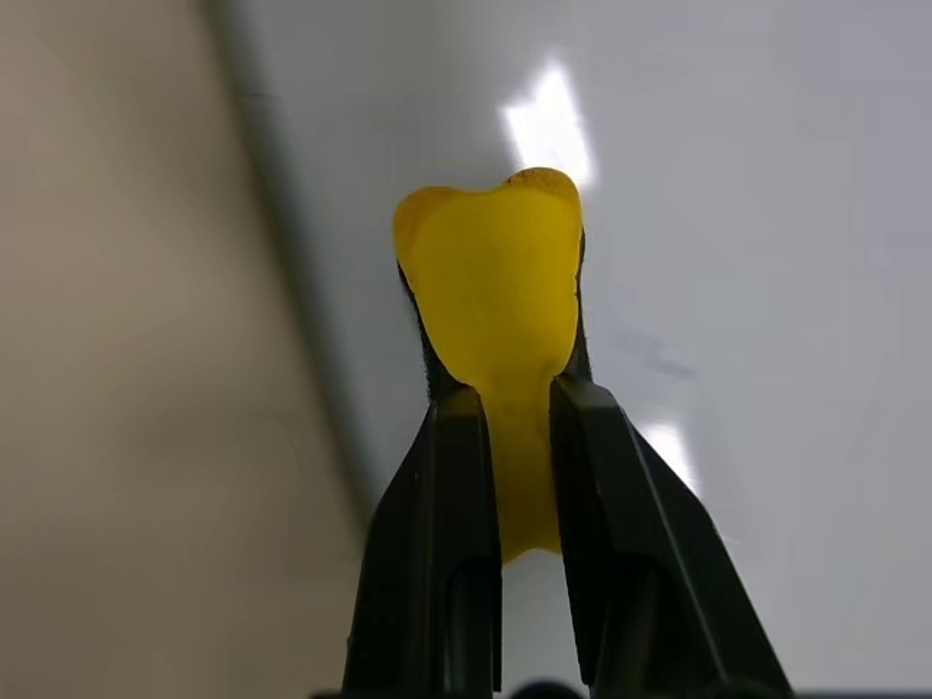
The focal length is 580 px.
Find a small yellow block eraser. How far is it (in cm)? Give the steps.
Pixel: (495, 313)
Edge pixels: (481, 191), (547, 549)
Apparent size = √((547 - 481)² + (549 - 191)²) = 364 px
Physical size ≈ 6.2 cm
Depth = focal length · physical size / apparent size = 580 · 6.2 / 364 = 9.9 cm
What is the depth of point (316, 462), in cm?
13.3
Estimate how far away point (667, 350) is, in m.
0.143
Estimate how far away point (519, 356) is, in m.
0.095
